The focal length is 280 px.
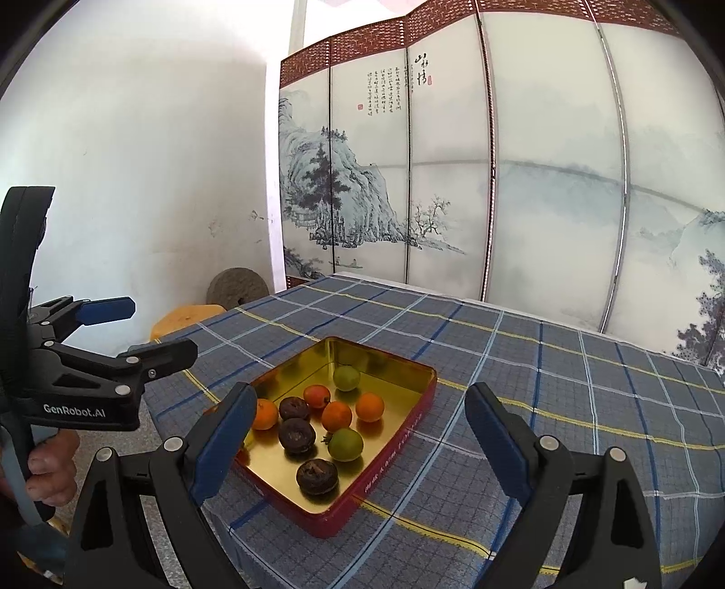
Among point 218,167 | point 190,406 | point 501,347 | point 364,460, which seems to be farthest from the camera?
point 218,167

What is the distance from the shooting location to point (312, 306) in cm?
65.5

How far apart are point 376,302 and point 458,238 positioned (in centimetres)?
57.5

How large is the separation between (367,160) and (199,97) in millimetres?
1186

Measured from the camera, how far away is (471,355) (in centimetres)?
44.5

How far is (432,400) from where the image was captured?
0.334m

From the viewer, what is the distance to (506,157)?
2.482 ft

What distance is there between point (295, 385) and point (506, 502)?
0.995 feet

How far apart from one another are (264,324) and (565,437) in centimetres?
57.0

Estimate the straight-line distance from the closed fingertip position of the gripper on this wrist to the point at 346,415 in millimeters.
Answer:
179

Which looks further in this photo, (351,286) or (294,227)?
(294,227)

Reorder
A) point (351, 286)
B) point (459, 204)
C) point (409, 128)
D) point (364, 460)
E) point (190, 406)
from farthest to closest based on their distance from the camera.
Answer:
point (409, 128), point (459, 204), point (351, 286), point (190, 406), point (364, 460)

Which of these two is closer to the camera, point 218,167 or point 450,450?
point 450,450

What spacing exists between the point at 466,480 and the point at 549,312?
84.7cm

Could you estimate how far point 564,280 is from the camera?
0.768 m

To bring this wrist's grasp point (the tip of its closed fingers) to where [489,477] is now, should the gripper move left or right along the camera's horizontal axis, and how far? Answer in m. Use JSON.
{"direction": "right", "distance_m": 0.130}

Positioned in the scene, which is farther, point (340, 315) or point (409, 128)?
point (409, 128)

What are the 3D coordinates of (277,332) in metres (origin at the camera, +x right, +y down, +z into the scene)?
(-0.164, 0.049, 0.530)

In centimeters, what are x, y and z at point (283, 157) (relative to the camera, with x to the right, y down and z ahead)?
(-51.8, -100.8, 162.4)

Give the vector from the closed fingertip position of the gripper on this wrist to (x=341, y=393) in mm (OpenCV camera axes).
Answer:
(-28, 79, 238)

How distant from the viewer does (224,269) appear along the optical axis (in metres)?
1.696

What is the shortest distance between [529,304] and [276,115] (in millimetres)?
1897

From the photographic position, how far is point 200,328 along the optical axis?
539 millimetres

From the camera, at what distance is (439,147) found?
0.996 metres

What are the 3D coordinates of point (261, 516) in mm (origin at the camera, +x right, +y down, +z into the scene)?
(-91, 191, 190)

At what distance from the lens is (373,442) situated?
28.7 centimetres

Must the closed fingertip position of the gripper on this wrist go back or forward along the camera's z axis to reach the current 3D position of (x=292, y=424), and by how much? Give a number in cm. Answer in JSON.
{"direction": "forward", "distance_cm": 14.1}
